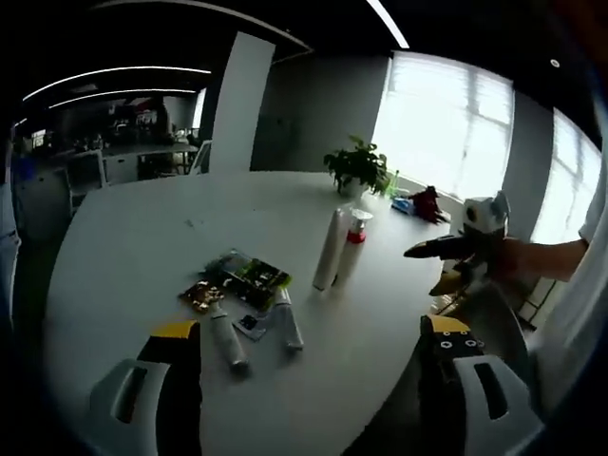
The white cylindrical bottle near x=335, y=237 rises 0.181 meters from the table.
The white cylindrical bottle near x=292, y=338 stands 0.030 meters high.
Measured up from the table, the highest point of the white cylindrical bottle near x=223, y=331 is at 0.028 meters.
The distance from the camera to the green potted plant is 1.035 meters.
